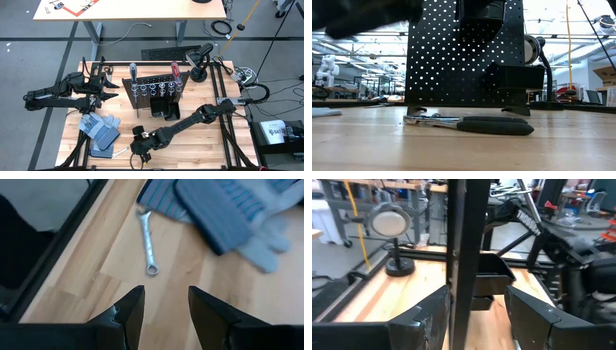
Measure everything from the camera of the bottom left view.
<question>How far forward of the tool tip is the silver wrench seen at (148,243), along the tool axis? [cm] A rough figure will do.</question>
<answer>~12 centimetres</answer>
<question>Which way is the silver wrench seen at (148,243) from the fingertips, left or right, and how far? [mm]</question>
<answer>17 millimetres to the left</answer>
